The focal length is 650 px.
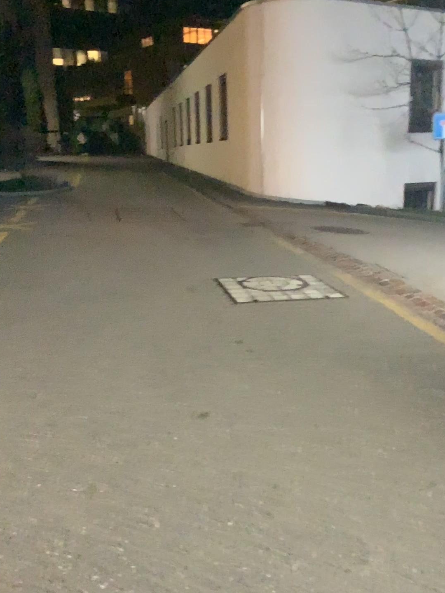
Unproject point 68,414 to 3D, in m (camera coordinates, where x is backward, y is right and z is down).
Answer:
(-3.49, -0.82, 0.63)

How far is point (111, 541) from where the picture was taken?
7.92 feet

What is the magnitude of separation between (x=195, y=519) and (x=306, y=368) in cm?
179

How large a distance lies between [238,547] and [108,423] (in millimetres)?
1219

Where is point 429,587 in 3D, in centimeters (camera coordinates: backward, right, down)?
(-217, 69, 98)

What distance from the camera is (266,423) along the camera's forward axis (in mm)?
3403

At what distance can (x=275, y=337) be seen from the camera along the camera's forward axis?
4739mm

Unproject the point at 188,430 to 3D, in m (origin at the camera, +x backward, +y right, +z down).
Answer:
(-3.33, -0.17, 0.68)

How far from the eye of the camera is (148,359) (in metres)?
4.32

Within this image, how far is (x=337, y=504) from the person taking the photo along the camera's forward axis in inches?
104

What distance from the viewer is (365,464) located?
2.98 m

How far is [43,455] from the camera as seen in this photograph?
3052 millimetres

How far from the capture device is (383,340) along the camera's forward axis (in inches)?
185

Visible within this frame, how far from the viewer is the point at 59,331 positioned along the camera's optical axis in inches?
189
